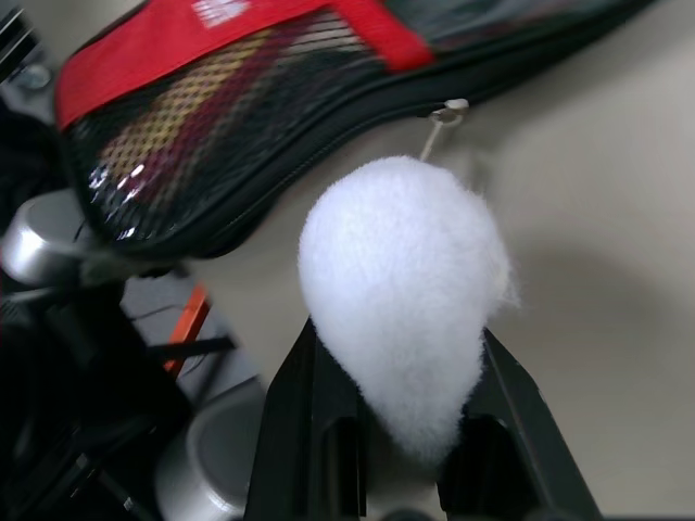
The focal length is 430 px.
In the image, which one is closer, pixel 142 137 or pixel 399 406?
pixel 399 406

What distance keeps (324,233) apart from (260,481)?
3.5cm

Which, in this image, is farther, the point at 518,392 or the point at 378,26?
the point at 378,26

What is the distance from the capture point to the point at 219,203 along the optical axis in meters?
0.144

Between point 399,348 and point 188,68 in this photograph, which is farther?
point 188,68

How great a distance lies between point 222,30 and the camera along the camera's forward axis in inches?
5.92

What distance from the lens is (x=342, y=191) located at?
6.6 centimetres

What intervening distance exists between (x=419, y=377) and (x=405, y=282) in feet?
0.044

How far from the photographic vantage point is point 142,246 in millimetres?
152

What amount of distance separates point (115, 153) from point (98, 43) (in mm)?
52

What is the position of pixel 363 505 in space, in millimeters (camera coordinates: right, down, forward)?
(3, 39, 67)

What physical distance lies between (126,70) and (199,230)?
75 mm

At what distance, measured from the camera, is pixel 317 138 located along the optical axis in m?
0.137

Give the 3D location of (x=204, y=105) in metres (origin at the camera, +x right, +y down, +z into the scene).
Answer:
(-0.049, -0.055, 0.150)

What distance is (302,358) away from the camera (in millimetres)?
70

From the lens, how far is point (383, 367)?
60 millimetres

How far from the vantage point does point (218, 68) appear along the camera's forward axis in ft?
0.493

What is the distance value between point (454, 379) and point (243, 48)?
0.135 metres

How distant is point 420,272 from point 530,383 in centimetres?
2.5

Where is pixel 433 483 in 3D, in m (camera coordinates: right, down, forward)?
(0.015, 0.037, 0.069)

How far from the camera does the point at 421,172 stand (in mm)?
67
